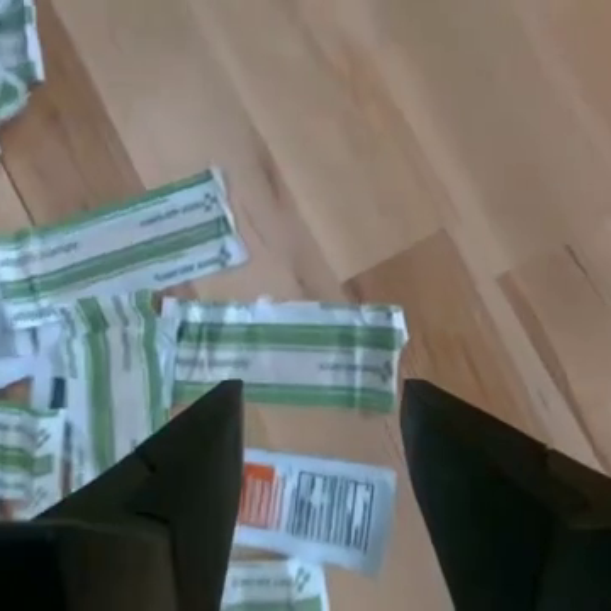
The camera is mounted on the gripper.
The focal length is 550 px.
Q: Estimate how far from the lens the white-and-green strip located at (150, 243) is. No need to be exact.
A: About 7 inches
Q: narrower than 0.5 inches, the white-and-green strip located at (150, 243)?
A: No
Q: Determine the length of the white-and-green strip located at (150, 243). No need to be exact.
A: About 3 inches
